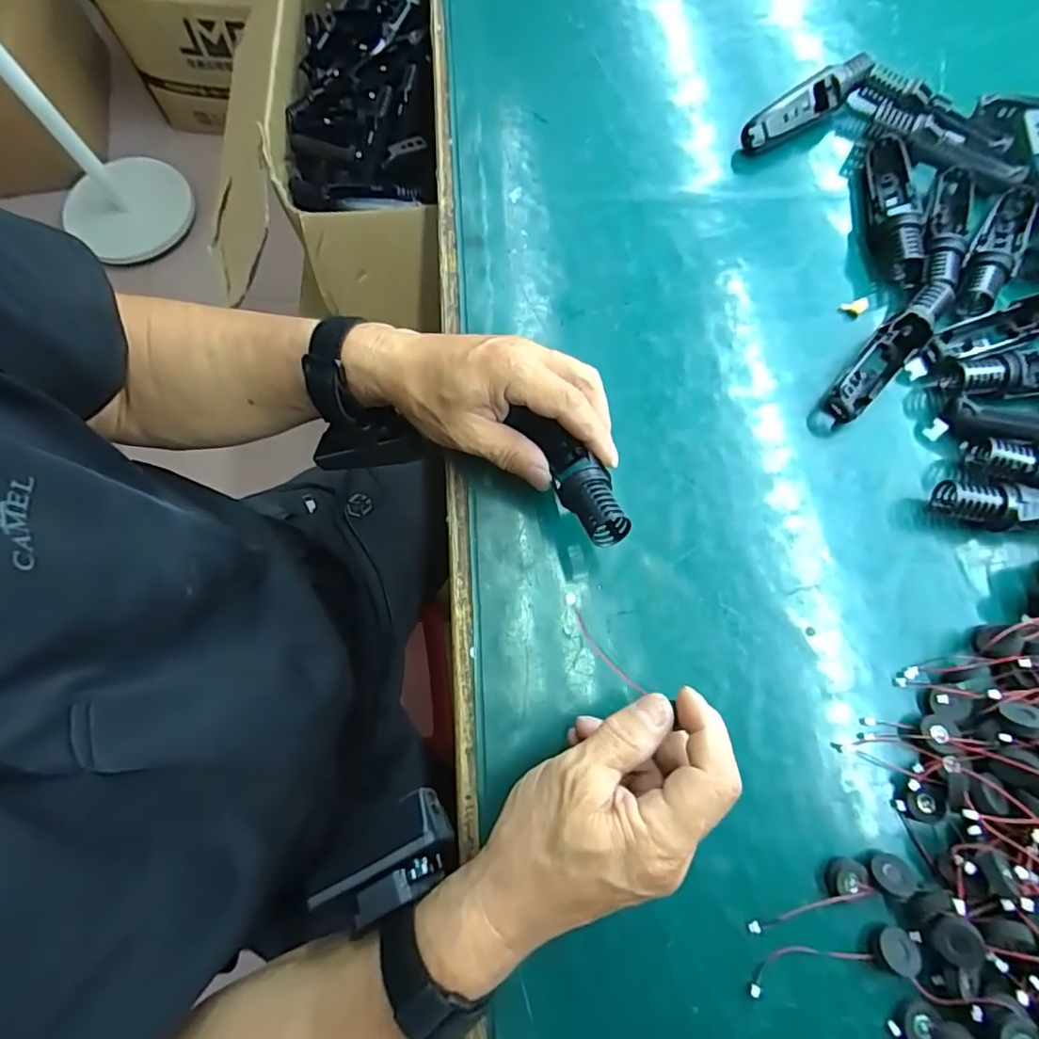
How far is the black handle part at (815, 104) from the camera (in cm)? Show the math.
Opposite edges: (741, 147), (873, 62)
Physical span ≈ 12.6 cm
Span in pixels = sqrt((873 - 741)^2 + (147 - 62)^2) = 157 px
Focal length ≈ 570 px
Depth = focal length * physical span / span in pixels = 570 * 12.6 / 157 = 45.7 cm
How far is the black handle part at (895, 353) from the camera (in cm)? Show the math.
Opposite edges: (951, 287), (827, 415)
Physical span ≈ 12.3 cm
Span in pixels = sqrt((951 - 827)^2 + (415 - 287)^2) = 178 px
Depth = focal length * physical span / span in pixels = 570 * 12.3 / 178 = 39.4 cm
